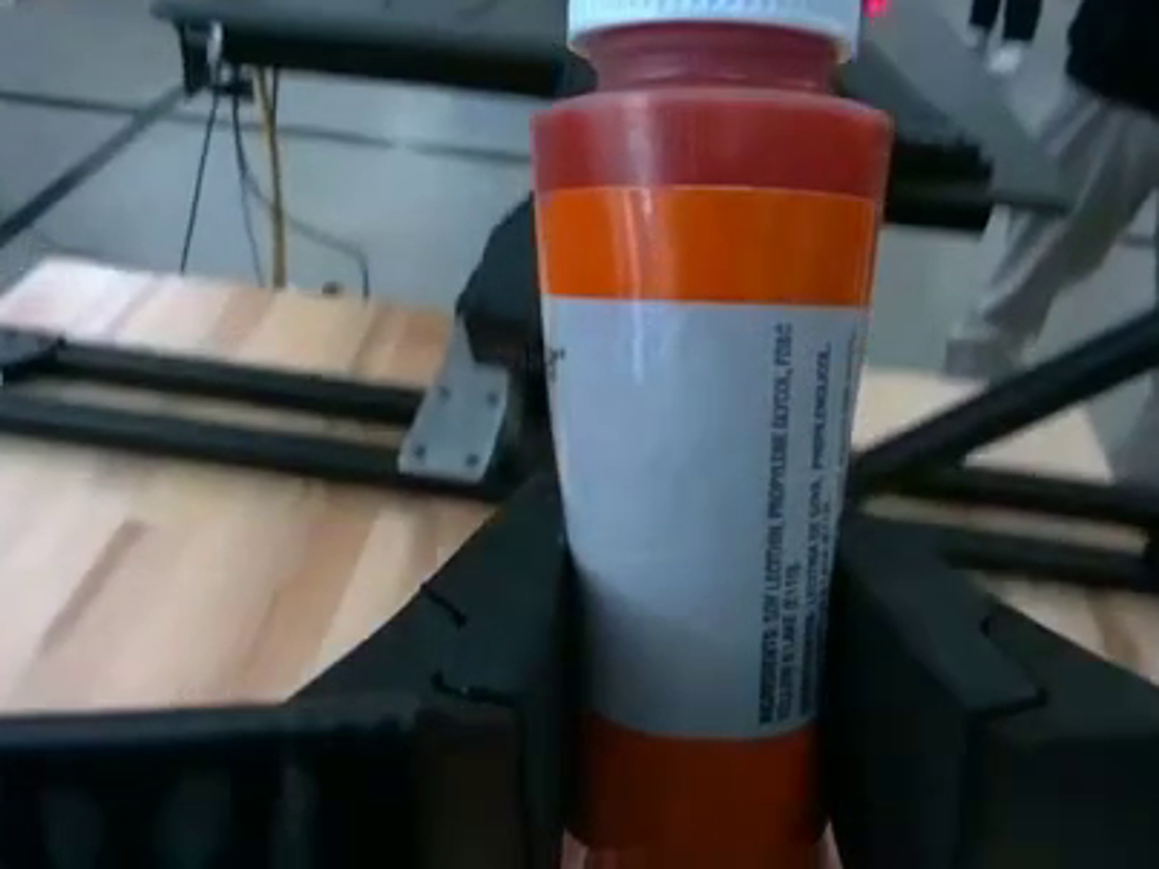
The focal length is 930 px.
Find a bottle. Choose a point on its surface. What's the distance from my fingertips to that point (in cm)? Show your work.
Where the fingertips would meet: pixel (692, 522), depth ≈ 11.0 cm
Bottle: pixel (708, 165), depth ≈ 7.3 cm
Ahead = object depth − fingertip depth = 7.3 − 11.0 = -3.7 cm
Right of the fingertips ≈ -0.2 cm
Down from the fingertips ≈ -3.4 cm
Straight-line distance = √(ahead² + right² + down²) = √((-3.7)² + (-0.2)² + (-3.4)²) = 5.0 cm
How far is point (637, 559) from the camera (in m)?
0.079
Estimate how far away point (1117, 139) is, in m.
1.280
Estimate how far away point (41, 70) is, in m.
3.059
